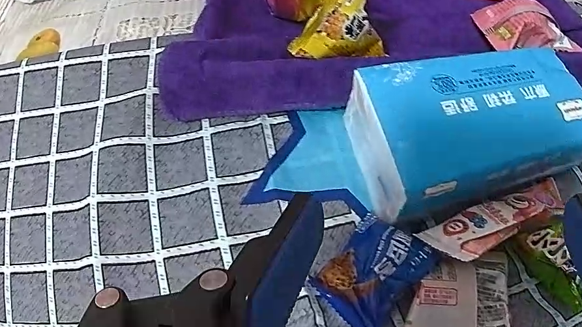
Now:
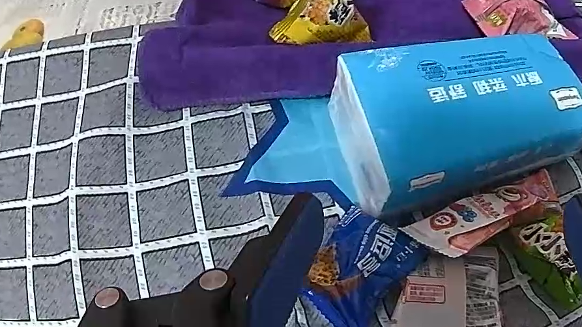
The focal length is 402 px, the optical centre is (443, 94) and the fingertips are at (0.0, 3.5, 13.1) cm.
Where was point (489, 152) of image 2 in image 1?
[499, 162]
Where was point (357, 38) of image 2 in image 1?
[371, 52]
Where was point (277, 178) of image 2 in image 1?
[295, 187]
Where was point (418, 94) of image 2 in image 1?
[432, 106]
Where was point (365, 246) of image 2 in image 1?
[381, 251]
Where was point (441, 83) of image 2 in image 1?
[453, 96]
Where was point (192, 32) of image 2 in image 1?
[210, 46]
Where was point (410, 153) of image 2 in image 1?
[424, 163]
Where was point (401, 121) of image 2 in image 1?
[415, 133]
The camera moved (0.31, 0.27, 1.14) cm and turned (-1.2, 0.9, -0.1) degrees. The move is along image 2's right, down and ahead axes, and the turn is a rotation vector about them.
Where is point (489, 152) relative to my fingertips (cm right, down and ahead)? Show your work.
In image 1: (499, 162)
Lens distortion: small
With the camera's turn undone = (499, 162) rotated by (1.2, -0.9, 0.1) degrees = (492, 153)
Disparity in x = 492 − 489 = 3 px, too small to triangulate
Depth by eye ≈ 20.7 cm
Right of the camera = (x − centre x) × depth / focal length = (489 − 443) × 20.7 / 402 = 2.4 cm
Down from the camera = (y − centre y) × depth / focal length = (152 − 94) × 20.7 / 402 = 3.0 cm
Offset = (right, down, depth) − fingertips = (2.4, 3.0, 20.7) − (0.0, 3.5, 13.1) = (2.4, -0.5, 7.6) cm
Is that point where the fingertips would close? no
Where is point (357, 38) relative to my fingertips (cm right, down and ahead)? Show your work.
In image 1: (371, 52)
Lens distortion: small
With the camera's turn undone = (371, 52) rotated by (1.2, -0.9, 0.1) degrees = (364, 43)
Disparity in x = 364 − 357 = 7 px, too small to triangulate
Depth by eye ≈ 27.3 cm
Right of the camera ≈ -6.0 cm
Down from the camera ≈ -3.9 cm
Offset = (right, down, depth) − fingertips = (-6.0, -3.9, 27.3) − (0.0, 3.5, 13.1) = (-6.0, -7.4, 14.2) cm
Is that point where the fingertips would close? no
